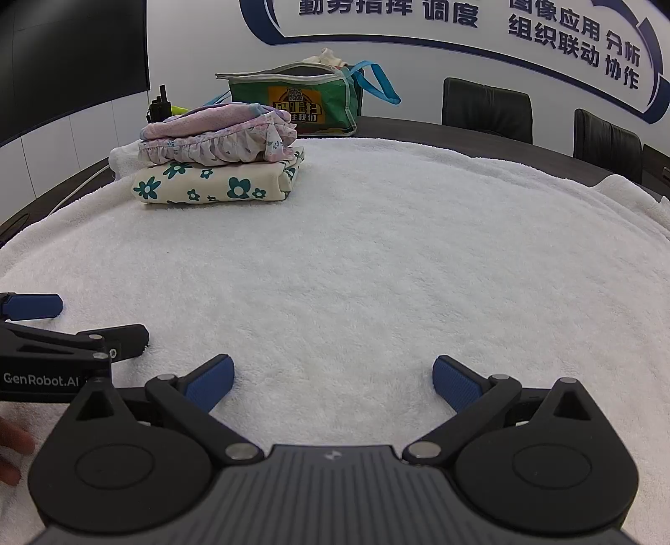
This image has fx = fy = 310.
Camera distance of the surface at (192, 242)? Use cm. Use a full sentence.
In this image, the depth of the surface at (192, 242) is roughly 25.5 centimetres.

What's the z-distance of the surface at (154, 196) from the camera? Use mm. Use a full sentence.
The z-distance from the camera to the surface at (154, 196) is 302 millimetres.

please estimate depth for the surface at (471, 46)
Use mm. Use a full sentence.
Seen from the camera, the surface at (471, 46) lies at a depth of 1710 millimetres.

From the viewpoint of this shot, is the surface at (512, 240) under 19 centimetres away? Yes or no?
no

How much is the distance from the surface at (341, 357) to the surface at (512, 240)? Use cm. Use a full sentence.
Measured in 3D, the distance from the surface at (341, 357) to the surface at (512, 240) is 21.3 centimetres.

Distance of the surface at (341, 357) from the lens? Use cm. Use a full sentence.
Along the camera's viewing axis, the surface at (341, 357) is 16.2 centimetres out.

